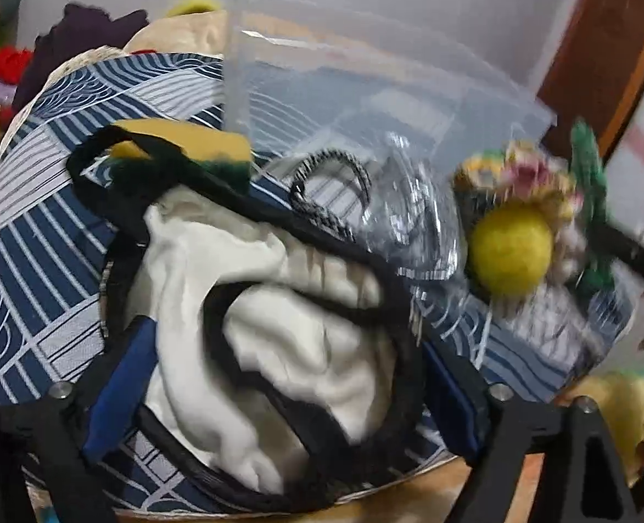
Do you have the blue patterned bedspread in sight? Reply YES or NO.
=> YES
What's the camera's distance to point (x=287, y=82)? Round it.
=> 15 centimeters
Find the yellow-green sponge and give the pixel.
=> (x=194, y=147)
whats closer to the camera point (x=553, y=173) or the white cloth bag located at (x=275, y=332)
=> The white cloth bag located at (x=275, y=332)
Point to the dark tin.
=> Not found
